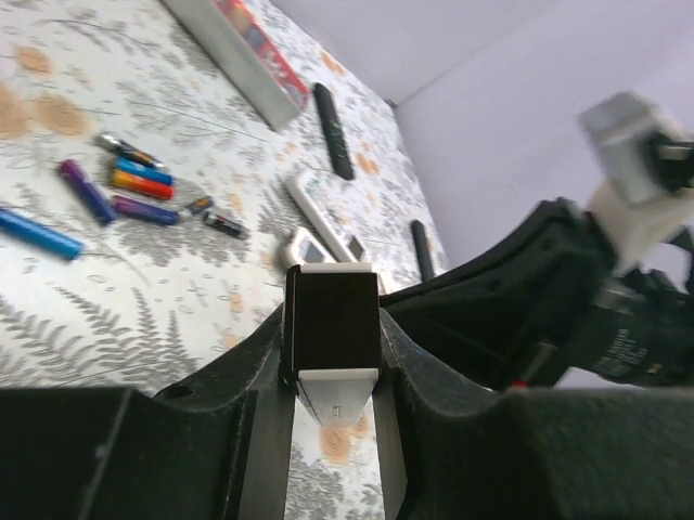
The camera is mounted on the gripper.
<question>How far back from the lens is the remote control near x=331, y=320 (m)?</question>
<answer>It's roughly 0.101 metres from the lens.</answer>
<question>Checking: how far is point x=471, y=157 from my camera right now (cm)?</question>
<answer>It's 87.3 centimetres away.</answer>
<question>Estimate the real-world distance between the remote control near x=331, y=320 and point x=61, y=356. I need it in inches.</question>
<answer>It comes to 7.1 inches.</answer>
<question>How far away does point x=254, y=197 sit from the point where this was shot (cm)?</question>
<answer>The depth is 39.7 centimetres.</answer>
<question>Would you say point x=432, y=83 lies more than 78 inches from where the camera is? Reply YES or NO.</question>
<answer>NO</answer>
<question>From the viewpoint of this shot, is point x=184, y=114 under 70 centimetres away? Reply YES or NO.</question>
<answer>YES</answer>
